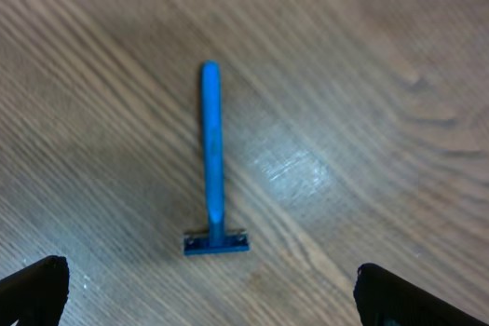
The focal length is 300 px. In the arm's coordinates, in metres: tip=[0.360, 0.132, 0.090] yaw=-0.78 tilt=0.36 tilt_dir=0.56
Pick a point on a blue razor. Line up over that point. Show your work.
Blue razor: pixel (219, 241)
Going straight down, the gripper lands at: (195, 205)
Offset right in the image ≈ 0.014 m
Offset up in the image ≈ -0.018 m
Image right, in the arm's axes = (cos(yaw), sin(yaw)) = (cos(-0.78), sin(-0.78)) = (0.711, -0.703)
Image up, in the arm's axes = (-sin(yaw), cos(yaw)) = (0.703, 0.711)
Move = offset right × image right + offset up × image up = 0.014 × (0.711, -0.703) + (-0.018) × (0.703, 0.711) = (-0.003, -0.023) m
Goal = tip + move = (0.360, 0.132) + (-0.003, -0.023) = (0.357, 0.109) m
Distance to move = √((-0.003)² + (-0.023)²) = 0.023 m
Lined up before the move (within 0.02 m)? 0.023 ≥ 0.02, so no
